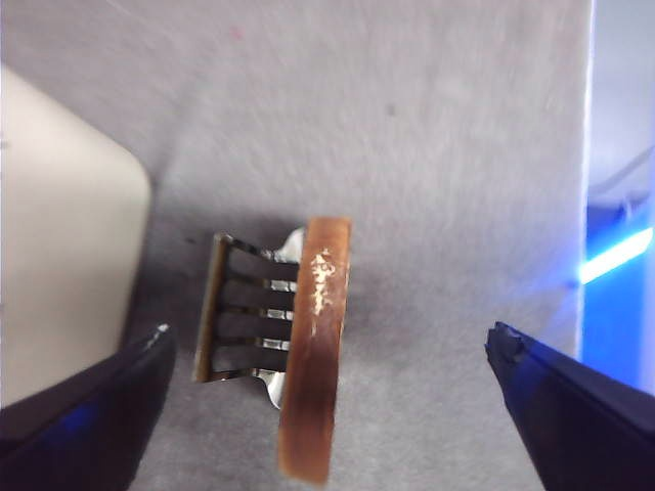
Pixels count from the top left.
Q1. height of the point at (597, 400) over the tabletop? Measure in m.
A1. 0.220 m.

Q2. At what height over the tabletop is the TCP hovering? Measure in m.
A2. 0.172 m.

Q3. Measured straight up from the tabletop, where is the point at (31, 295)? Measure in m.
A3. 0.108 m.

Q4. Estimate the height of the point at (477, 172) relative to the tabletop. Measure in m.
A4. 0.000 m.

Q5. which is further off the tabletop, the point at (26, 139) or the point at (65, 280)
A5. The point at (26, 139).

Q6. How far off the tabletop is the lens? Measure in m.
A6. 0.307 m.

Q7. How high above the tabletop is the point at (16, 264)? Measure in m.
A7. 0.121 m.

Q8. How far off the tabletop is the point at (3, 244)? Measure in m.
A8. 0.131 m.

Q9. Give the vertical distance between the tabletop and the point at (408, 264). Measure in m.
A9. 0.000 m.

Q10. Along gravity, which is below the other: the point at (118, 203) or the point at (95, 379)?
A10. The point at (118, 203).

